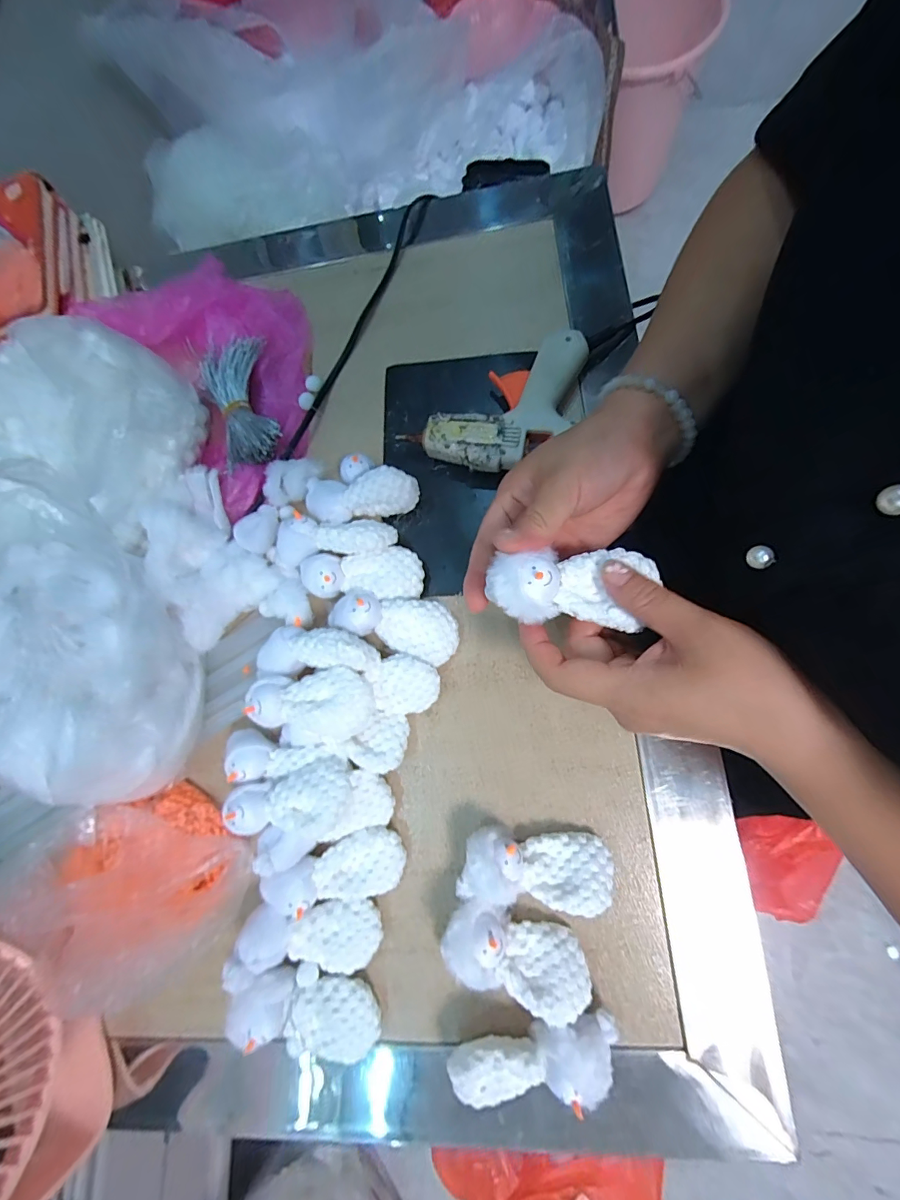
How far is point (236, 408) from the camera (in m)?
0.34
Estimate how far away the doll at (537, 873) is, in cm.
25.9
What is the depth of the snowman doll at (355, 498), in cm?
32.5
